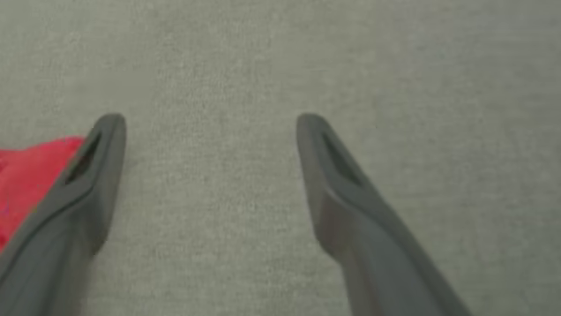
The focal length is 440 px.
What's the camera's distance to the point at (195, 300) (centimetres)? Answer in JSON. Answer: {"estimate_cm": 20.5}
The point at (343, 172) closer than the point at (20, 139)? Answer in JSON. Answer: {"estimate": true}
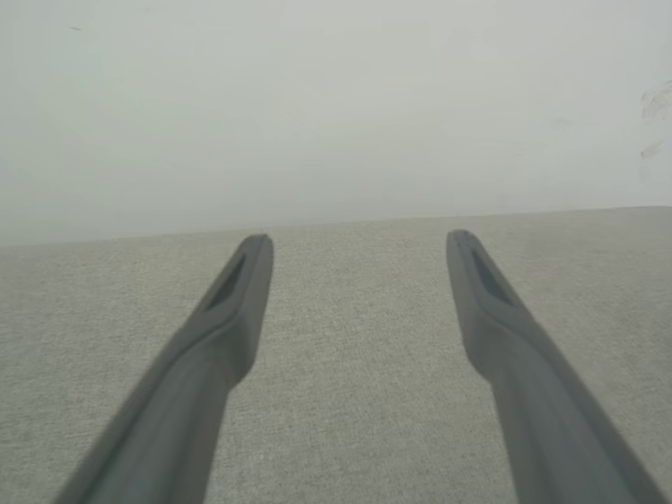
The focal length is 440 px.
What's the camera's distance to the point at (645, 399) (centimetres)? Answer in JSON. Answer: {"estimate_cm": 26.1}
The point at (216, 317) closer than the point at (74, 219)? Answer in JSON. Answer: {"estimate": true}
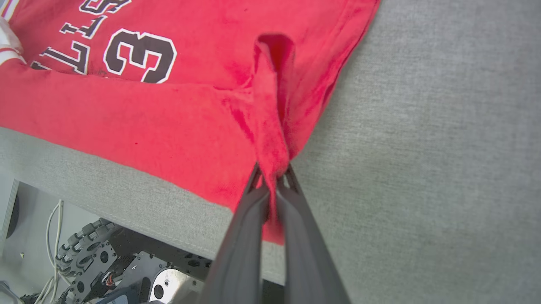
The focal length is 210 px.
What's the camera's distance to the point at (470, 153) (centimetres)? Answer in JSON. Answer: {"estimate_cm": 12.0}
The point at (323, 23) closer than the point at (224, 218)? Answer in JSON. Answer: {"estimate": true}
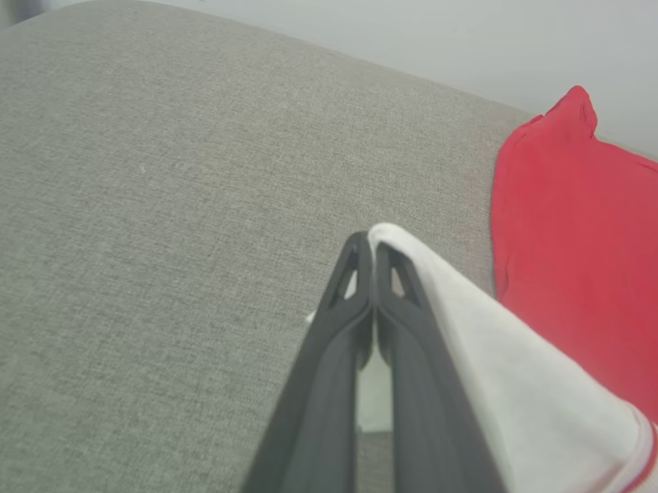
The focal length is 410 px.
What's the camera's distance to the point at (308, 4) (centimetres)? Answer in JSON. Answer: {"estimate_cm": 56.7}
The point at (601, 184) closer than the plain pale wall at (446, 2)? Answer in JSON. Answer: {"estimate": true}
